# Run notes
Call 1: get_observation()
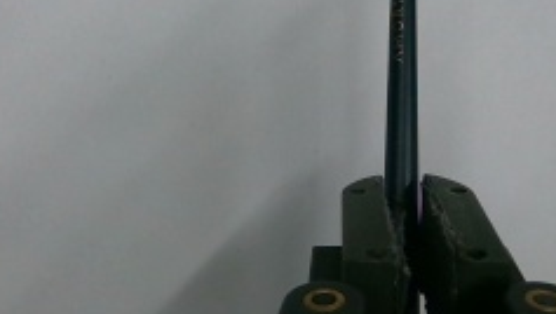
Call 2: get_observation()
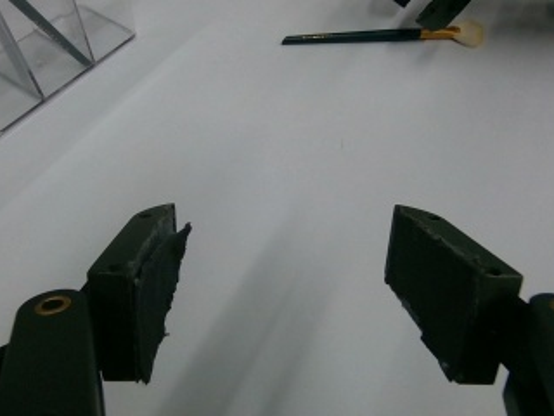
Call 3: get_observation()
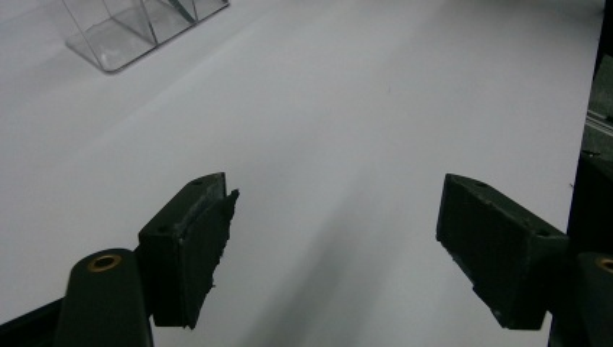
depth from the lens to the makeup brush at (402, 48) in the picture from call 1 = 3.7 in
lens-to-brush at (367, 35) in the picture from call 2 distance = 11.2 in
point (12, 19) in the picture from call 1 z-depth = 6.2 in
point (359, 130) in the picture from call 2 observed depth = 9.5 in
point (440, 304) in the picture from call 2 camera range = 3.2 in
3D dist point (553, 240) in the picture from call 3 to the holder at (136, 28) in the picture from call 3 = 10.2 in
